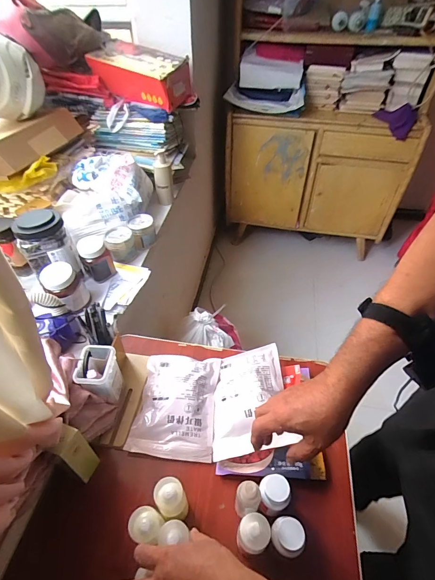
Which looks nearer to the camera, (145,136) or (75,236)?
(75,236)

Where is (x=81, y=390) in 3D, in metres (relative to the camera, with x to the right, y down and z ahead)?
(-0.249, 0.184, 0.578)

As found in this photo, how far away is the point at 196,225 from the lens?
1.940 meters

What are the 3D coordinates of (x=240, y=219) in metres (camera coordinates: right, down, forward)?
(0.148, -0.459, 2.110)

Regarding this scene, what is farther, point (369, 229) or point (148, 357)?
point (369, 229)

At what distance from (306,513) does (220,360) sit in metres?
0.324

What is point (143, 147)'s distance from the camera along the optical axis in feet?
3.977

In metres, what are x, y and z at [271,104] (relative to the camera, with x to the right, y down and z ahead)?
(0.275, -0.942, 1.678)

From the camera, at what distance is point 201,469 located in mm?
584

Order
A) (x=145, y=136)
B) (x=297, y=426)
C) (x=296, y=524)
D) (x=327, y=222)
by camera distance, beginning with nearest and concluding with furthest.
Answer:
(x=297, y=426)
(x=296, y=524)
(x=145, y=136)
(x=327, y=222)

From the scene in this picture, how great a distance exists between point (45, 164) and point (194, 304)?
1457mm

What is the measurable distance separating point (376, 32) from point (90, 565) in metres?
2.224

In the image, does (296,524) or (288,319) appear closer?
(296,524)

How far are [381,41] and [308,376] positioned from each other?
5.642ft

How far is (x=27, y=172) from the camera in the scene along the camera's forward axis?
0.904 metres

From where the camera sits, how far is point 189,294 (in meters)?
2.235

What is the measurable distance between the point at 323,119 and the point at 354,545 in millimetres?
1822

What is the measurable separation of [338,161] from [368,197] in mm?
313

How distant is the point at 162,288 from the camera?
211.3cm

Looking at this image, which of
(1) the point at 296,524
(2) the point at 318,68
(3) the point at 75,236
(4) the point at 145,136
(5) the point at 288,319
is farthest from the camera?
(5) the point at 288,319

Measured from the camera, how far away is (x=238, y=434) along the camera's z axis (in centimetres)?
59.7

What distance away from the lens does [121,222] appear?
981mm

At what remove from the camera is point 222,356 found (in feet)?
2.457
